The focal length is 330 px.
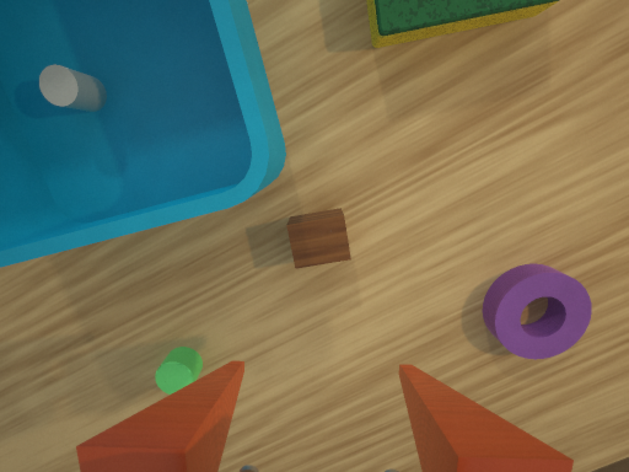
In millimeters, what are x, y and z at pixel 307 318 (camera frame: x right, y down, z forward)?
(-5, 64, 260)

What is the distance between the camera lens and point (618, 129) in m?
0.23

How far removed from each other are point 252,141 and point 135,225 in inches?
2.65

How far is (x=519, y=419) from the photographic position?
28.1cm

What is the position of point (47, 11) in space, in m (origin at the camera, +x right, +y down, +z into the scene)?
(-0.166, -0.139, 0.207)

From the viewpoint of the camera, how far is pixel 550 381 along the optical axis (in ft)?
0.89

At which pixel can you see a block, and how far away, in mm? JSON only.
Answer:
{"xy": [318, 239], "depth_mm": 215}

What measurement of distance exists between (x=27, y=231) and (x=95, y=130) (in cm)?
7.6

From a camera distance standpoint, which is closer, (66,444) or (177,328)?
(177,328)

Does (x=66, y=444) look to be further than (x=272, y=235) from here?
Yes

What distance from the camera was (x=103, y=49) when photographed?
212mm

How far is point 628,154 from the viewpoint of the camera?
0.23 m

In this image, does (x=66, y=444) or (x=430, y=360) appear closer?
(x=430, y=360)

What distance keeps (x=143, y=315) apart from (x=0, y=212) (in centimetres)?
11.1

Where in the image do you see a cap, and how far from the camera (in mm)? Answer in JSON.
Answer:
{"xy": [71, 89], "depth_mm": 192}

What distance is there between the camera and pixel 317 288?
0.25 meters

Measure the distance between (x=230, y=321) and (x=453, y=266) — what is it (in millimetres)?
176

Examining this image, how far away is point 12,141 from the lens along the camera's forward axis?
0.21m

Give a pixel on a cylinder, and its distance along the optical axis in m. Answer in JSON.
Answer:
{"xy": [178, 369], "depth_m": 0.246}

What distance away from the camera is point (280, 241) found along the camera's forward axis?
245 millimetres

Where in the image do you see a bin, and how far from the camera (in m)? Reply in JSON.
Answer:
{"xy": [141, 122], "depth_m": 0.223}
